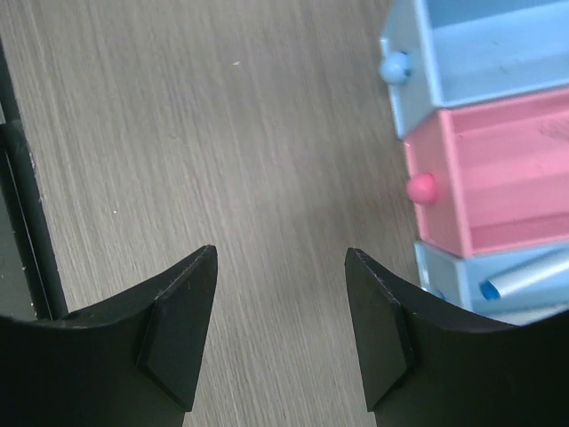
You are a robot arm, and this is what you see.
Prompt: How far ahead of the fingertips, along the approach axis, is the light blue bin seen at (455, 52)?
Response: 15.2 centimeters.

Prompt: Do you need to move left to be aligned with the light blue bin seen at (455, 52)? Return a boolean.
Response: False

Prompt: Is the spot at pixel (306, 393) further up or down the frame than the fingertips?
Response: Down.

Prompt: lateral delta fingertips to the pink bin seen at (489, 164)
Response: 14.1 centimeters to the right.

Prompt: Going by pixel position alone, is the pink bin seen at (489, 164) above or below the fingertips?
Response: Above.

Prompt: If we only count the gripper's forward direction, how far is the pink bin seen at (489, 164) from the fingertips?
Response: 9.5 centimeters.

